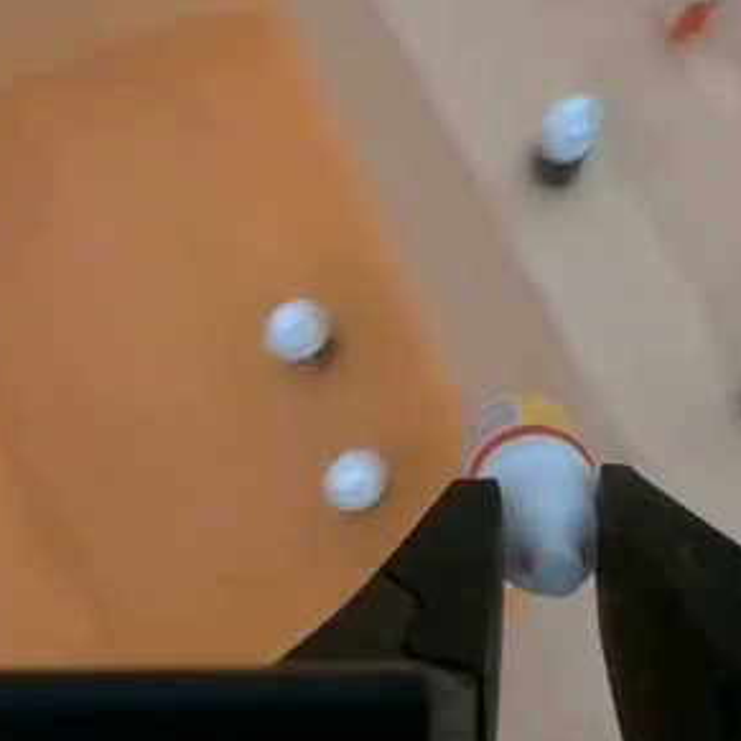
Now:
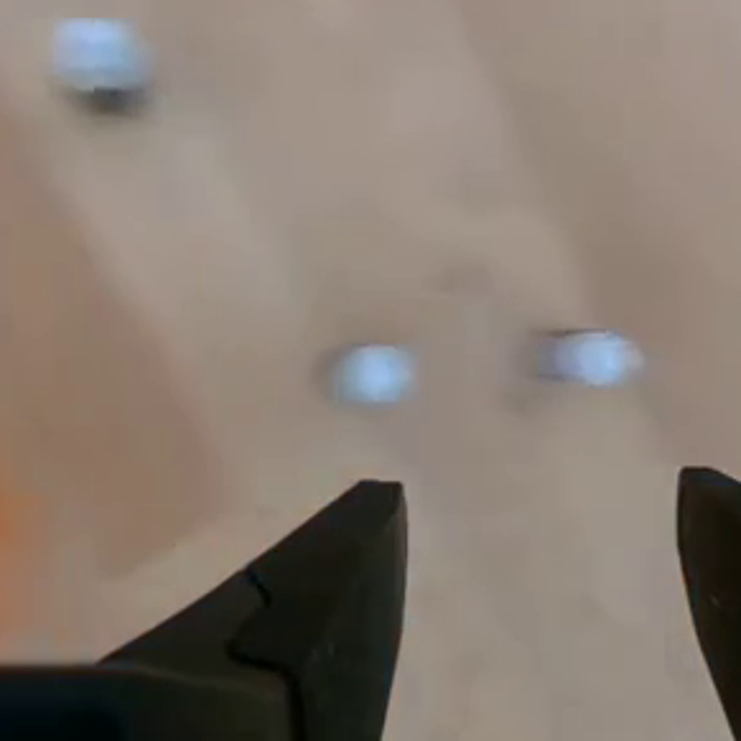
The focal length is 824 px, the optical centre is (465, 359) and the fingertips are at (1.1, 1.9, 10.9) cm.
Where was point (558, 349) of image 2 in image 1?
out of view
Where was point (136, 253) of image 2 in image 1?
[577, 298]
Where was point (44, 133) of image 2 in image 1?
[502, 201]
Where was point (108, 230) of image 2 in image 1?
[554, 279]
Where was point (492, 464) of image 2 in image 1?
out of view
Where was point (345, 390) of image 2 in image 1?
out of view
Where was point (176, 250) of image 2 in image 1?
[609, 296]
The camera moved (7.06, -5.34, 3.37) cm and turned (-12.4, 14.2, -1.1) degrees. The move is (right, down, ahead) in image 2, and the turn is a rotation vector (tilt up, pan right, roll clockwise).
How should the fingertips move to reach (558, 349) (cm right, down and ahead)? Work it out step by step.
Same point in image 1: out of view, so can't triangulate
Depth: about 29.7 cm
Right of the camera = (x - centre x) * depth / focal length = (558 - 465) * 29.7 / 824 = 3.4 cm
Down from the camera = (y - centre y) * depth / focal length = (349 - 359) * 29.7 / 824 = -0.4 cm
Offset = (right, down, depth) - fingertips = (3.4, -0.4, 29.7) - (1.1, 1.9, 10.9) = (2.3, -2.3, 18.8) cm
Between the fingers? no
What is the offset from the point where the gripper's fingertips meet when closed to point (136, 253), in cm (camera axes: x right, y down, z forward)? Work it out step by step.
Same point in image 1: (577, 298)
Lens distortion: small
Without the rotation = (577, 298) rotated by (12.4, -14.2, 1.1) degrees = (374, 113)
Shift in x = 374 - 136 = 238 px
Pixels from centre = 374 - 465 = -91 px
Depth = (focal length * move right - pixels from centre * move ahead) / shift = (824 * 7.06 - (-91) * 3.37) / 238 = (5817.44 - (-306.67)) / 238 = 6124.11 / 238 = 25.7 cm
Right of the camera = (x - centre x) * depth / focal length = (136 - 465) * 25.7 / 824 = -10.3 cm
Down from the camera = (y - centre y) * depth / focal length = (253 - 359) * 25.7 / 824 = -3.3 cm
Offset = (right, down, depth) - fingertips = (-10.3, -3.3, 25.7) - (1.1, 1.9, 10.9) = (-11.4, -5.2, 14.8) cm
Between the fingers? no
